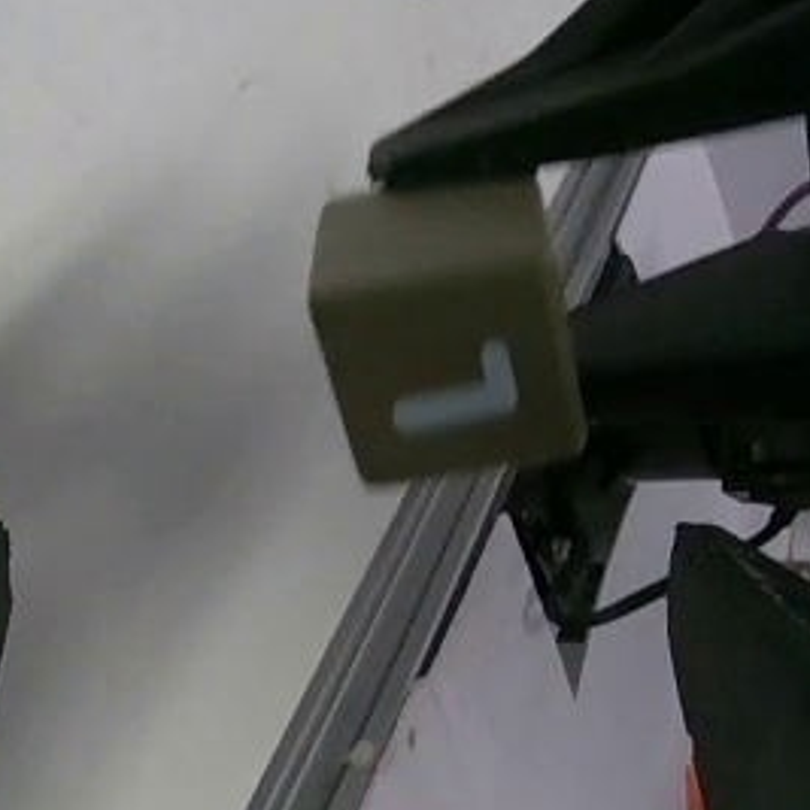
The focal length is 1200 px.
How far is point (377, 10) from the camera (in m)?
0.446
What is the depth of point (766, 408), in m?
0.159
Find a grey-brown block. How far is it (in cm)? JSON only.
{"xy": [435, 286], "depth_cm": 13.8}
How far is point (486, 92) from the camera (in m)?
0.164
